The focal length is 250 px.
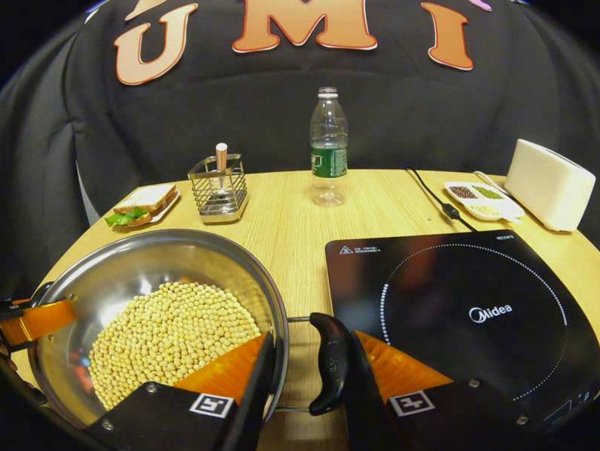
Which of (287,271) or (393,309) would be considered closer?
(393,309)

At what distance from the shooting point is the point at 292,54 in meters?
0.45

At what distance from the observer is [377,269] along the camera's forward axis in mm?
215

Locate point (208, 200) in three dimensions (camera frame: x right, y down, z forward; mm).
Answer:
(-160, -49, 401)

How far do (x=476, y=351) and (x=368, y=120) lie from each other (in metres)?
0.60

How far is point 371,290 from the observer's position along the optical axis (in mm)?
194

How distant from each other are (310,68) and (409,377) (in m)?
0.65

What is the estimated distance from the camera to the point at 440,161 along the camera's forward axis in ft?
2.00

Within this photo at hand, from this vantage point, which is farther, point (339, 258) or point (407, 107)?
point (407, 107)

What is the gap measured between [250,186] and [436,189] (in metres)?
0.43

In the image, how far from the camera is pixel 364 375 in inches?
3.35

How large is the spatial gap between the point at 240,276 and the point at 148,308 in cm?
12.4

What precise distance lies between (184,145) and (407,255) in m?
0.64

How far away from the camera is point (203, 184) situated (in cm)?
38.7

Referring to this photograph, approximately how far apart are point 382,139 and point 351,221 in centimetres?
35.1

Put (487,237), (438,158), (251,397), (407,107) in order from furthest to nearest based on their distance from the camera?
1. (438,158)
2. (407,107)
3. (487,237)
4. (251,397)

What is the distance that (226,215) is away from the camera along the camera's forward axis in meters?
0.40

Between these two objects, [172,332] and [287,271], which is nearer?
[172,332]

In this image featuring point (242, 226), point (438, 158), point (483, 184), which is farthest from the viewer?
point (438, 158)

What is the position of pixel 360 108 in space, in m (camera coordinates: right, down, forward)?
(0.150, -0.338, 0.534)

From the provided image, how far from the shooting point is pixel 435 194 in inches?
17.68

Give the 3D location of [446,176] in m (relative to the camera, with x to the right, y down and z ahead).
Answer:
(0.379, -0.150, 0.534)

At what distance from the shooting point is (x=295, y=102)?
52.8 centimetres
